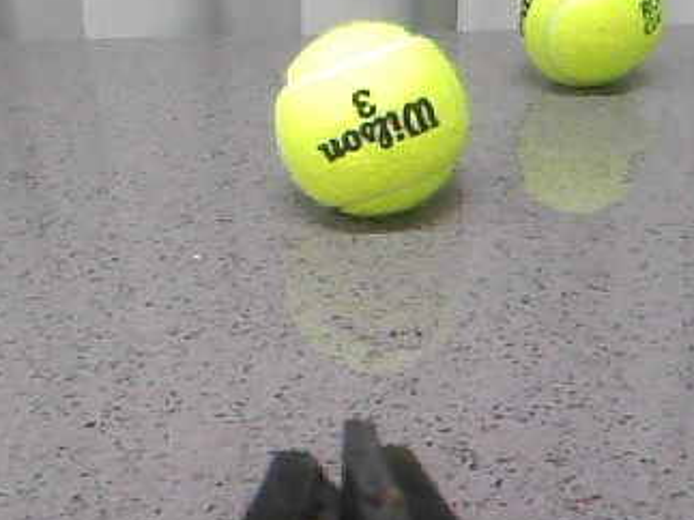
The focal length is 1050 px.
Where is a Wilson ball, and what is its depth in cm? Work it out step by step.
Pixel: (372, 119)
Edge pixels: (276, 119), (469, 119)
Apparent size = 469 - 276 = 193 px
Real size ≈ 6.9 cm
Depth = focal length * real size / apparent size = 1050 * 6.9 / 193 = 37.5 cm
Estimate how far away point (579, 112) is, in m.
0.499
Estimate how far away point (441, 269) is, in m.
0.351
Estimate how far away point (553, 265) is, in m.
0.350
